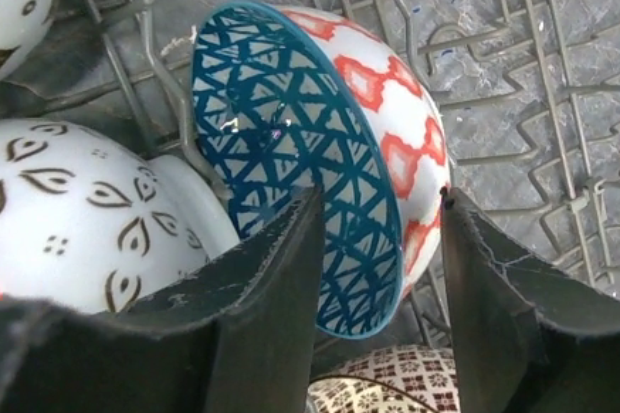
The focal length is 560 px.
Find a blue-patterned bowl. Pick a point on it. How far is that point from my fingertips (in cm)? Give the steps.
Where the fingertips would meet: pixel (381, 206), depth ≈ 14.9 cm
Blue-patterned bowl: pixel (283, 127), depth ≈ 23.1 cm
Forward = object depth - fingertip depth = 23.1 - 14.9 = 8.2 cm
Right of the fingertips ≈ -4.2 cm
Down from the fingertips ≈ -2.4 cm
Total distance = sqrt(forward^2 + right^2 + down^2) = sqrt(8.2^2 + (-4.2)^2 + (-2.4)^2) = 9.5 cm
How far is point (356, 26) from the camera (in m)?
0.167
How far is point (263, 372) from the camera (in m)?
0.073
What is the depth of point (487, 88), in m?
0.295
